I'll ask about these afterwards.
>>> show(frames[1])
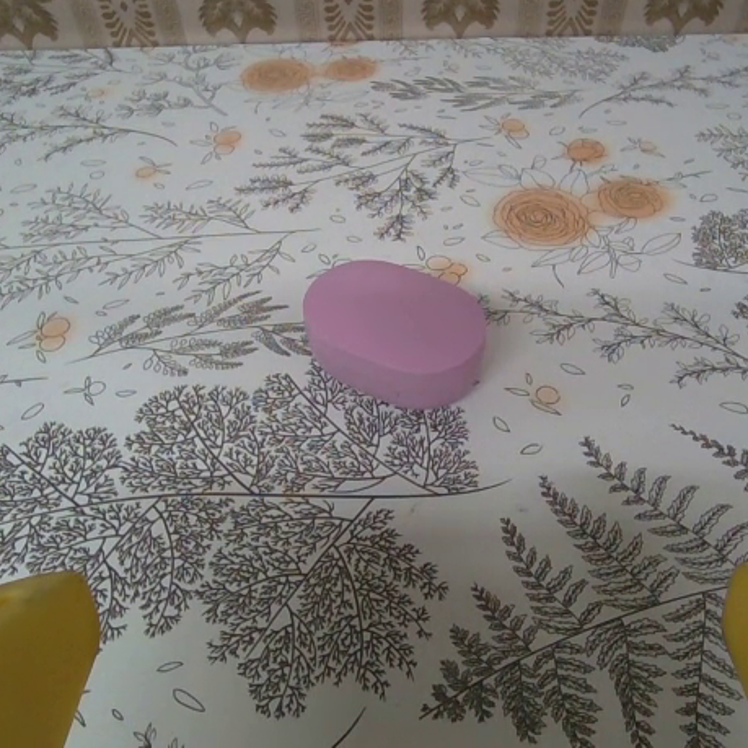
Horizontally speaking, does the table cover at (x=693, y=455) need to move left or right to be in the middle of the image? Left
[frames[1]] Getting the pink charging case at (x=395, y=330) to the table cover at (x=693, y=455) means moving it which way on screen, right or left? Right
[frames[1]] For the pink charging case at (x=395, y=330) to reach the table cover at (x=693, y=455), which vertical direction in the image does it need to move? Down
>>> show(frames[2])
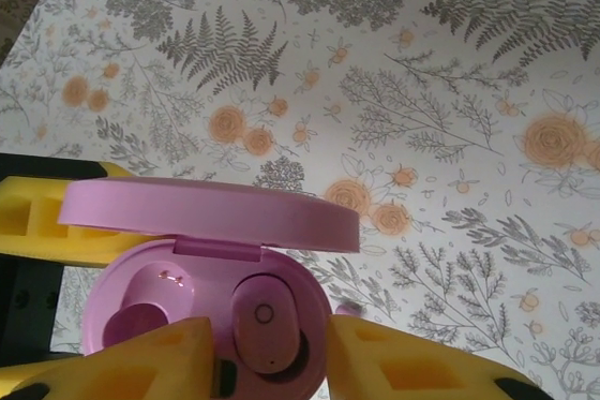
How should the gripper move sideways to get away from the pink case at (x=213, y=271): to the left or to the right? Right
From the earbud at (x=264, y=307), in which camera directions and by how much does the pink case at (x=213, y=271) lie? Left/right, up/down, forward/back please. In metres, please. Left by 0.012 meters, then up by 0.007 meters, then forward by 0.004 meters
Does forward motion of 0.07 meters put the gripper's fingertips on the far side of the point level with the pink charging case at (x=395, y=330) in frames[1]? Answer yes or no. No
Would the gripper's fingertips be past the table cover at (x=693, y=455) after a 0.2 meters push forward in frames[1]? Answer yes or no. Yes
